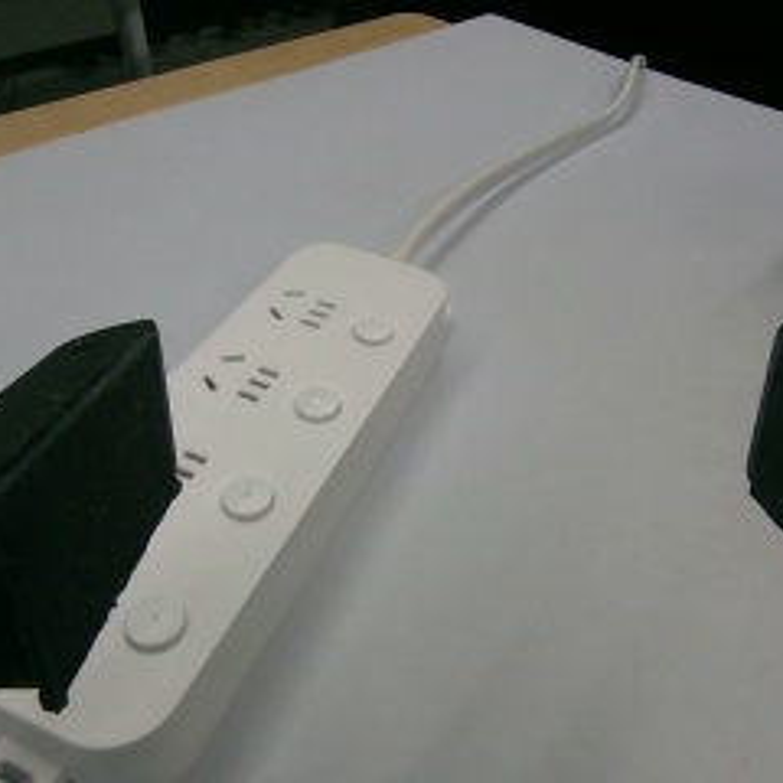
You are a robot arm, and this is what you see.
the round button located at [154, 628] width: 1.5 centimetres.
